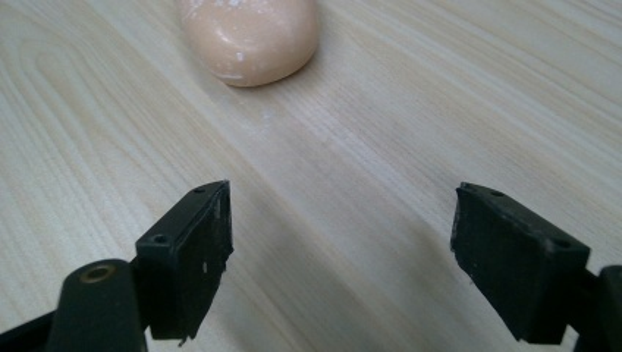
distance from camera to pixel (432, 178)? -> 0.125 m
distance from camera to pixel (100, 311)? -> 0.051 m
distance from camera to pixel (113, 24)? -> 0.161 m
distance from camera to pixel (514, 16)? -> 0.148 m
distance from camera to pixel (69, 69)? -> 0.153 m
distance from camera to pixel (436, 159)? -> 0.127 m
